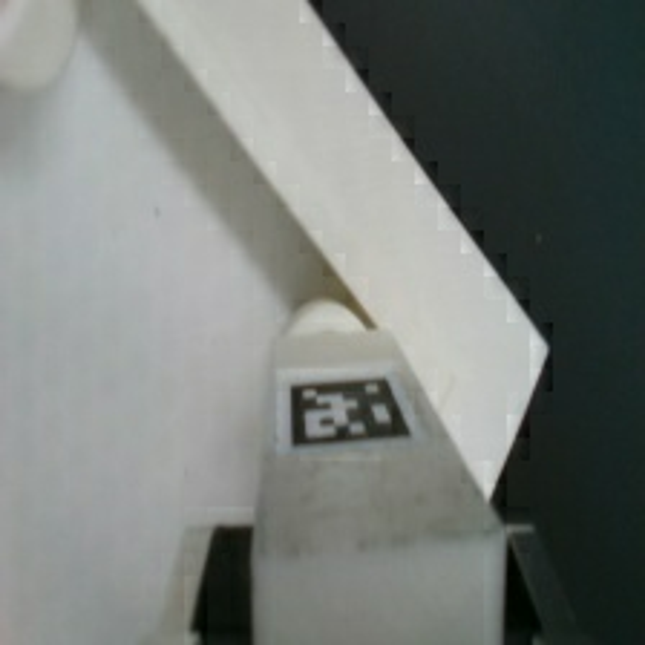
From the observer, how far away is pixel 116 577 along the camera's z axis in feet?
0.490

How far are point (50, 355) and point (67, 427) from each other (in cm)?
1.4

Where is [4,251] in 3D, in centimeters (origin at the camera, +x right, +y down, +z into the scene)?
(-10.0, -1.1, 14.1)

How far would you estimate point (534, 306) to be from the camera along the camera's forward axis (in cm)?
15.8

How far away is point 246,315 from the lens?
0.485ft

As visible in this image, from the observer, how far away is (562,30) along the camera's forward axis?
0.155 meters

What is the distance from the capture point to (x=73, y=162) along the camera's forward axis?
14.1 cm

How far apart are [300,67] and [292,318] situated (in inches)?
1.76

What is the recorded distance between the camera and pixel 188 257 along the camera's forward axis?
14.6cm

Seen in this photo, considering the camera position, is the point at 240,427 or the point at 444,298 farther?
the point at 240,427

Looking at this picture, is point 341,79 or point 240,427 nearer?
point 341,79

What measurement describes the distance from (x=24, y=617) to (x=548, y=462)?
0.179 meters

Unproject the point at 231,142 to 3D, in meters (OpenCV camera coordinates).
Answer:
(-0.030, -0.031, 0.145)

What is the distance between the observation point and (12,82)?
130 mm

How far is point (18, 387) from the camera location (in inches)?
5.66

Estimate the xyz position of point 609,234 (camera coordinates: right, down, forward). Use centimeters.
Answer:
(9.8, -1.6, 15.9)

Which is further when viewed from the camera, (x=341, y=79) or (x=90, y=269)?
(x=90, y=269)

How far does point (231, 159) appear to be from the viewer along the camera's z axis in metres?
0.145

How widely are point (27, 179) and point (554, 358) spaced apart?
176 mm

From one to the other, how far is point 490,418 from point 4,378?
14.9 cm

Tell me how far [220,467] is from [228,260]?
3.8 centimetres
